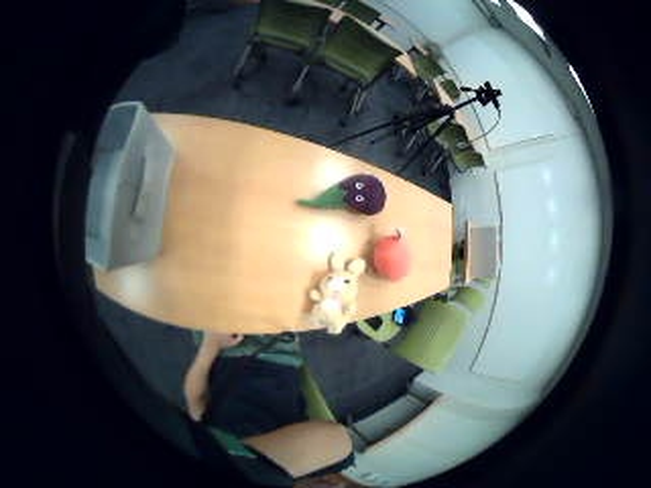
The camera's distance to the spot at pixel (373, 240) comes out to four hundred twenty-six millimetres.
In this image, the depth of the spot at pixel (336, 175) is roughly three hundred seventy-two millimetres.
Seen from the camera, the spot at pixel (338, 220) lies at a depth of three hundred seventy-five millimetres.
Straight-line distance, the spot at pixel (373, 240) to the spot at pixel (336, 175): two hundred four millimetres.
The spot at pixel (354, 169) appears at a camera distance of three hundred ninety-seven millimetres.
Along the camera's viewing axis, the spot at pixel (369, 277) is four hundred twenty-one millimetres out.
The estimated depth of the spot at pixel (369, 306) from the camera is four hundred twenty-four millimetres.
